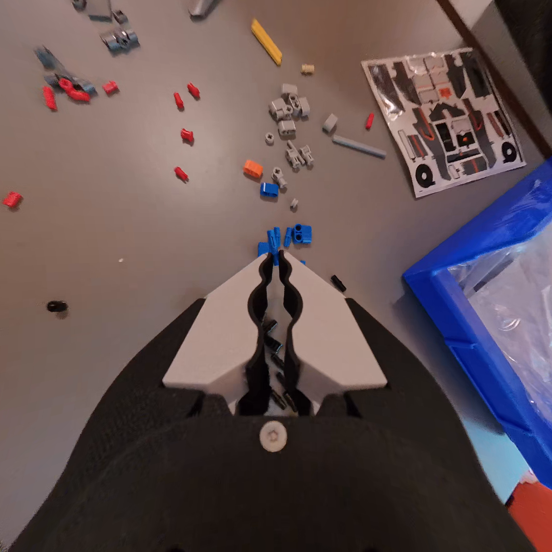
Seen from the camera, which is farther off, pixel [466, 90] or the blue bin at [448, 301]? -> Pixel [466, 90] lies farther out.
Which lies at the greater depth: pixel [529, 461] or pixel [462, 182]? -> Looks like pixel [462, 182].
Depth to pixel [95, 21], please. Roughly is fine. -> Depth: 0.19 meters.
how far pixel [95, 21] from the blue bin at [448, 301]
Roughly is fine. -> It comes to 0.35 meters.
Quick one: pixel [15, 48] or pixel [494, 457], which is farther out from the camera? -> Pixel [494, 457], I'd say.
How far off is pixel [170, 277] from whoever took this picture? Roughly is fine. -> The depth is 0.18 meters.
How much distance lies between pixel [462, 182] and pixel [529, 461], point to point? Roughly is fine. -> Close to 0.25 meters.
